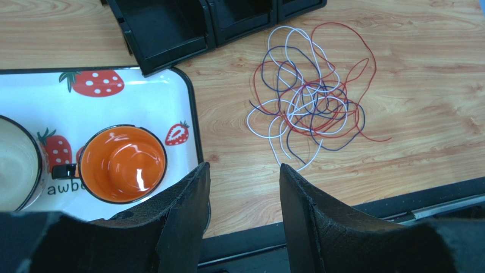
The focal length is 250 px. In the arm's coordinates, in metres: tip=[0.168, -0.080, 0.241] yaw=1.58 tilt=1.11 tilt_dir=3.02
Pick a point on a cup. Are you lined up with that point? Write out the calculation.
Cup: at (120, 168)
Going straight down, the gripper lands at: (205, 183)
Error right in the image ≈ -0.117 m
Error up in the image ≈ 0.017 m
Image right, in the arm's axes = (cos(yaw), sin(yaw)) = (cos(1.58), sin(1.58)) = (-0.009, 1.000)
Image up, in the arm's axes = (-sin(yaw), cos(yaw)) = (-1.000, -0.009)
Move = error right × image right + error up × image up = -0.117 × (-0.009, 1.000) + 0.017 × (-1.000, -0.009) = (-0.016, -0.117) m
Target = tip + move = (0.168, -0.080) + (-0.016, -0.117) = (0.152, -0.197) m
Distance to move = √((-0.016)² + (-0.117)²) = 0.118 m
Lined up (within 0.02 m)? 0.118 ≥ 0.02, so no
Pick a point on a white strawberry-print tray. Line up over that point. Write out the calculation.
White strawberry-print tray: at (113, 98)
Going straight down, the gripper lands at: (205, 183)
Error right in the image ≈ -0.140 m
Error up in the image ≈ 0.119 m
Image right, in the arm's axes = (cos(yaw), sin(yaw)) = (cos(1.58), sin(1.58)) = (-0.009, 1.000)
Image up, in the arm's axes = (-sin(yaw), cos(yaw)) = (-1.000, -0.009)
Move = error right × image right + error up × image up = -0.140 × (-0.009, 1.000) + 0.119 × (-1.000, -0.009) = (-0.118, -0.141) m
Target = tip + move = (0.168, -0.080) + (-0.118, -0.141) = (0.050, -0.221) m
Distance to move = √((-0.118)² + (-0.141)²) = 0.184 m
Already lined up (within 0.02 m)? 0.184 ≥ 0.02, so no
